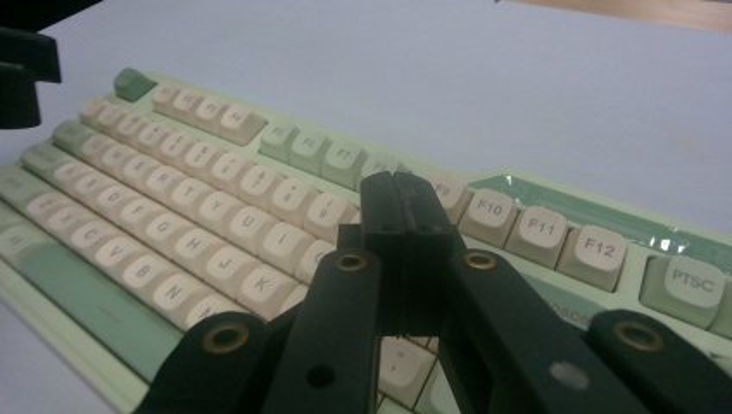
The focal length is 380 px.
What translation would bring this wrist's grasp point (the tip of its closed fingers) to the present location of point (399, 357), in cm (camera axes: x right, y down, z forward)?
(0.2, 3.9, 0.1)

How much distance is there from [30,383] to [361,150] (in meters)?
0.165

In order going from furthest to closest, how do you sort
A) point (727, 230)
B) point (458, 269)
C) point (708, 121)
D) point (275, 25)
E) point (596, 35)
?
point (275, 25)
point (596, 35)
point (708, 121)
point (727, 230)
point (458, 269)

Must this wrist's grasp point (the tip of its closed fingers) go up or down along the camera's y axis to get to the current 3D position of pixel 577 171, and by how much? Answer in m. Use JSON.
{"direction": "up", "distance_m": 0.025}

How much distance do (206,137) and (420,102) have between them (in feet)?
0.429

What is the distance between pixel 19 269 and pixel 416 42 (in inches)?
10.83

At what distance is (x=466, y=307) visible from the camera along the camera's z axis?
6.5 cm

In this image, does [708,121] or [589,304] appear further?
[708,121]

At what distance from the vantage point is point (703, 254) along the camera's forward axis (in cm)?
12.4

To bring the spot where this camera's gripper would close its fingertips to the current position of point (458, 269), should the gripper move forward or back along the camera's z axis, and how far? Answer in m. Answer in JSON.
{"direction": "back", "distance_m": 0.040}

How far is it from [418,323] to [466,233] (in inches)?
2.58

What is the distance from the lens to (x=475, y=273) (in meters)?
0.071

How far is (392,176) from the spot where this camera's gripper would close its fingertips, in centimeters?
1.6

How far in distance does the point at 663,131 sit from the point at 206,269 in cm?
23.9

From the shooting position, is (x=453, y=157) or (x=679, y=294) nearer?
(x=679, y=294)

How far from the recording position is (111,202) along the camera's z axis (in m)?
0.171

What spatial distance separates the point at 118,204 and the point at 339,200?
104 millimetres

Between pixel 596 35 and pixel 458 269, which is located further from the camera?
pixel 596 35

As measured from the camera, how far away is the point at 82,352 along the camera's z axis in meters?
0.136

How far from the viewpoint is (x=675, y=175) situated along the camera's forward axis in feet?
0.601

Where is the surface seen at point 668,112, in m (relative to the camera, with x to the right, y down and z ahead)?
(0.172, -0.053, 0.211)

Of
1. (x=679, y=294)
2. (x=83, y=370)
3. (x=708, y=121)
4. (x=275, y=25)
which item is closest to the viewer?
(x=679, y=294)

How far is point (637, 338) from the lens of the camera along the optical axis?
5.7cm

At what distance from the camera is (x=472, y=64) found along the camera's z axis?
10.32 inches

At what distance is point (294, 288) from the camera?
0.134 meters

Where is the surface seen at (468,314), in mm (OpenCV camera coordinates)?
(18, 19, 65)

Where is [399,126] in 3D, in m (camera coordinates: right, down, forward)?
(0.021, -0.049, 0.229)
